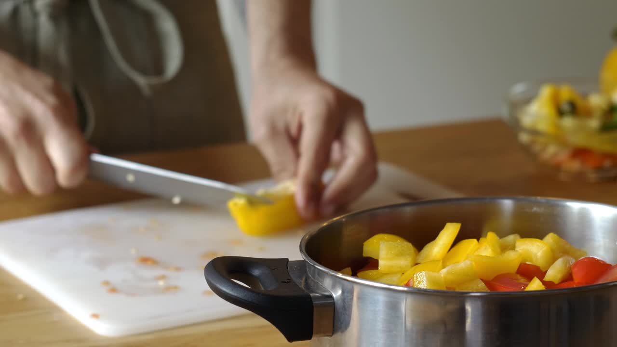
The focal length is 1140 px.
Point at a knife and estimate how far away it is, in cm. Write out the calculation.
Pixel: (166, 182)
Opposite edges: (89, 166), (272, 202)
Span in the image = sqrt((272 - 89)^2 + (202 - 166)^2) = 187 px
Real span: about 17.4 cm
Depth = focal length * real span / span in the image = 1140 * 17.4 / 187 = 106.1 cm
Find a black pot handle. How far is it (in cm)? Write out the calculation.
Pixel: (264, 292)
Opposite edges: (212, 260), (312, 323)
Span in the image = sqrt((312 - 212)^2 + (323 - 260)^2) = 118 px
Real span: about 7.1 cm
Depth = focal length * real span / span in the image = 1140 * 7.1 / 118 = 68.6 cm
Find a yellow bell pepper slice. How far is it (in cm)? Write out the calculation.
Pixel: (266, 212)
Opposite edges: (233, 218), (295, 206)
Span in the image = sqrt((295 - 233)^2 + (218 - 206)^2) = 63 px
Real span: about 5.7 cm
Depth = focal length * real span / span in the image = 1140 * 5.7 / 63 = 103.1 cm
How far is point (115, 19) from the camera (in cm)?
126.4
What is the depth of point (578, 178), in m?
1.168
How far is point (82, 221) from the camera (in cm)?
105.7
